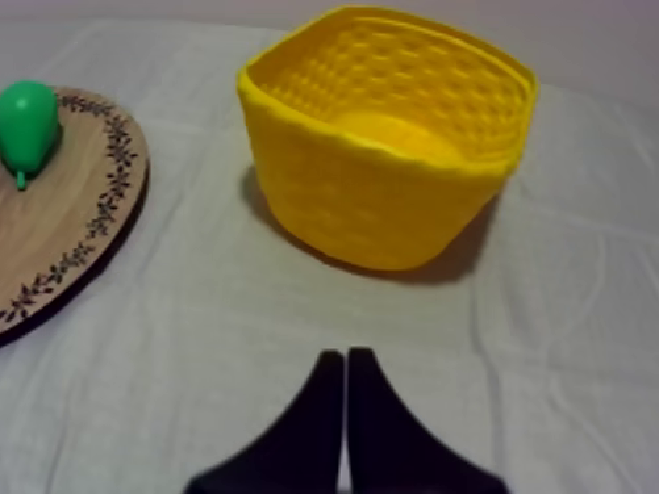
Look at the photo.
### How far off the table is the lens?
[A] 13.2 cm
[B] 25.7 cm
[B]

